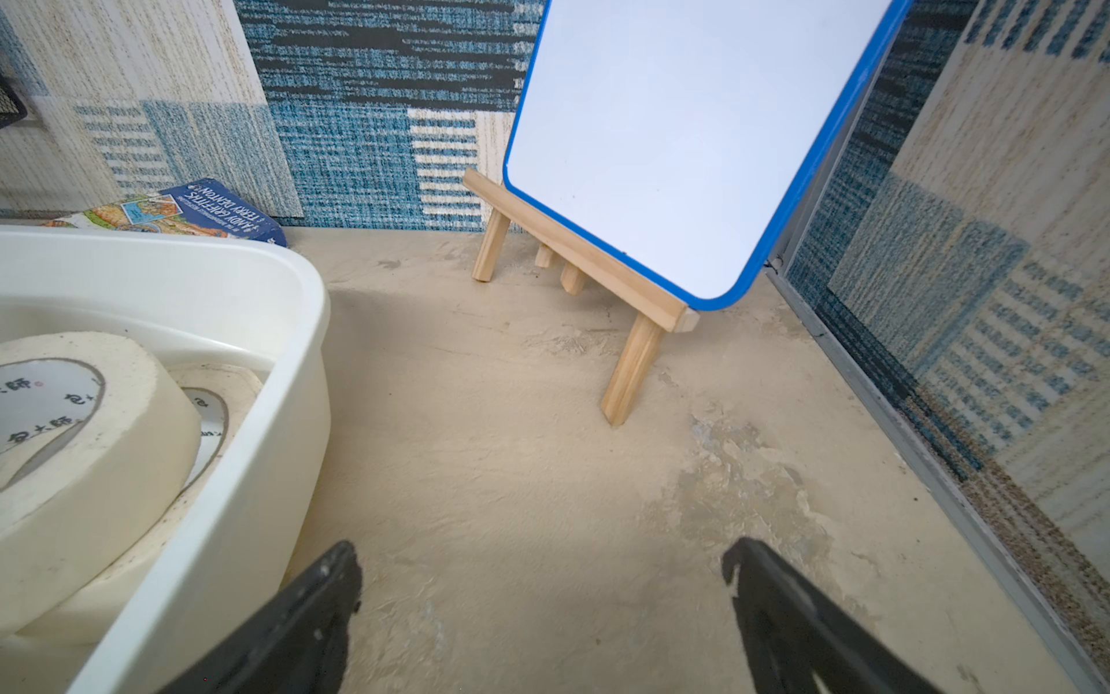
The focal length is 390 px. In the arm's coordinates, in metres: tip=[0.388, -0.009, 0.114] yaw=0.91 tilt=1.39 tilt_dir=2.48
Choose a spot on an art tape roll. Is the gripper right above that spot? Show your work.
Art tape roll: at (94, 487)
Where the gripper would land: (542, 692)
Error right in the picture ≈ -0.157 m
Error up in the picture ≈ 0.032 m
Picture right, in the arm's axes = (cos(yaw), sin(yaw)) = (cos(0.91), sin(0.91)) = (0.614, 0.790)
Picture up, in the arm's axes = (-sin(yaw), cos(yaw)) = (-0.790, 0.614)
Move = error right × picture right + error up × picture up = -0.157 × (0.614, 0.790) + 0.032 × (-0.790, 0.614) = (-0.122, -0.104) m
Goal = tip + move = (0.388, -0.009) + (-0.122, -0.104) = (0.266, -0.113) m
Distance to move = √((-0.122)² + (-0.104)²) = 0.160 m
Lined up (within 0.02 m)? 0.160 ≥ 0.02, so no
